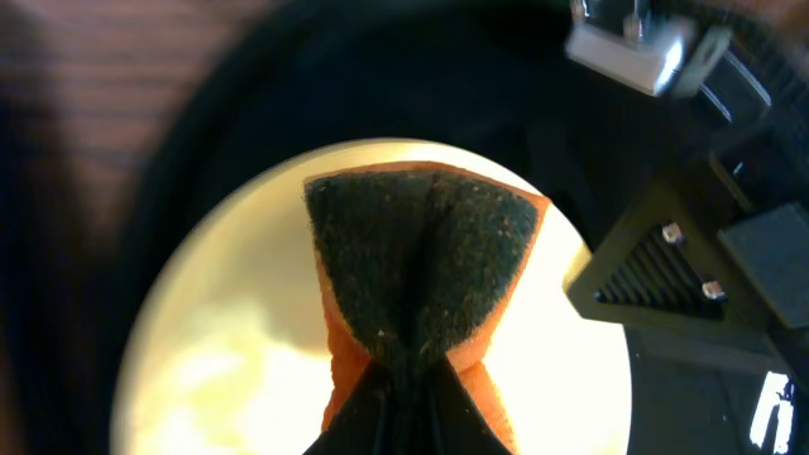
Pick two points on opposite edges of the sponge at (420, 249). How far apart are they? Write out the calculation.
True span ≈ 4.5 cm
Edges: (407, 388), (429, 163)
Span in pixels = √((429 - 407)² + (388 - 163)²) = 226 px
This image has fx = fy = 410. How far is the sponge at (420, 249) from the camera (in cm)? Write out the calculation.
Distance from the camera = focal length × true span / span in pixels = 410 × 4.5 / 226 = 8.2 cm
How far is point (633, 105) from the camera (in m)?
0.228
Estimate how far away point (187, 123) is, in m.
0.162
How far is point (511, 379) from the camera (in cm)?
18.1
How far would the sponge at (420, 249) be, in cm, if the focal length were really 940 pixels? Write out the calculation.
Distance from the camera = focal length × true span / span in pixels = 940 × 4.5 / 226 = 18.7 cm
